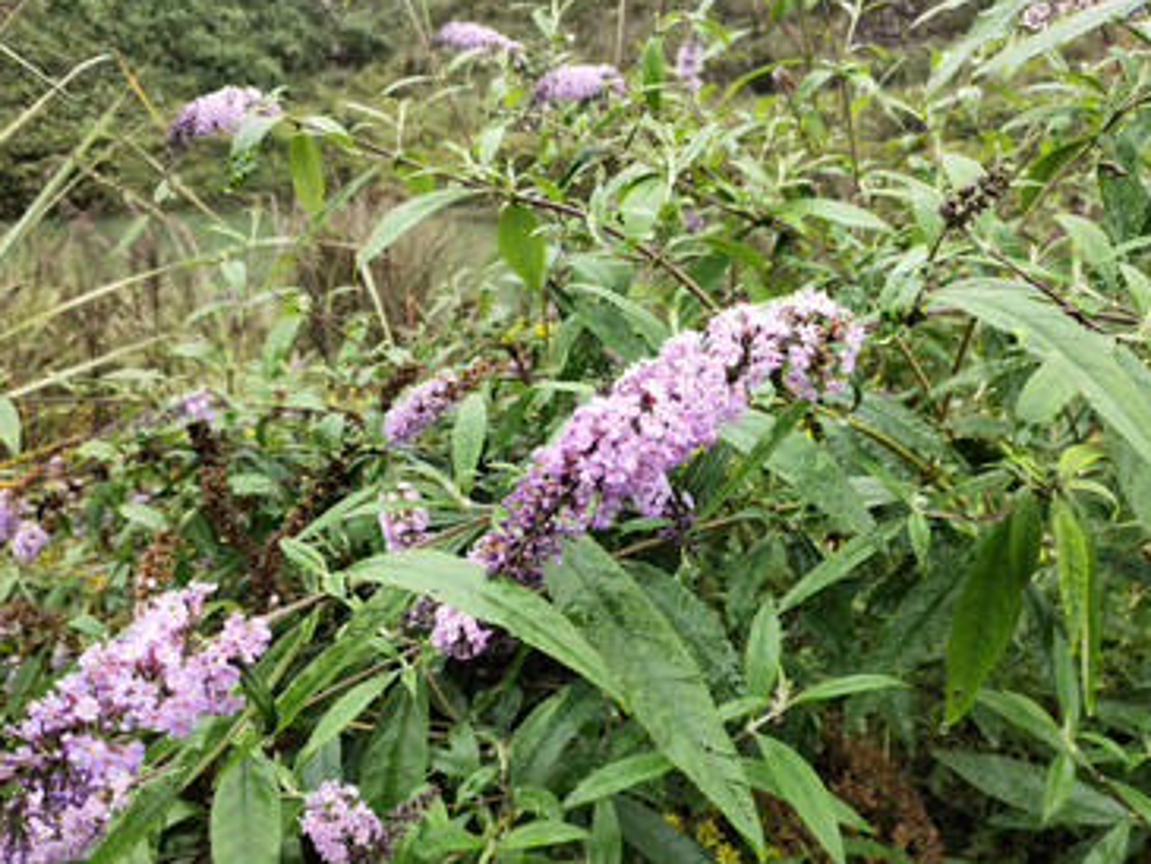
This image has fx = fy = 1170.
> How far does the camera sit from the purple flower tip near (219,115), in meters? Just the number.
1.035
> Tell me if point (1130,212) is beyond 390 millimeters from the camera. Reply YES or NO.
YES
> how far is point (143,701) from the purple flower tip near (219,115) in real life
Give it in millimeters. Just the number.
627
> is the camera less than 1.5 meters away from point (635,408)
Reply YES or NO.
YES
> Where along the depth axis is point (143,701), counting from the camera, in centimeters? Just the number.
62.7
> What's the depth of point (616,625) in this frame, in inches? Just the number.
24.1
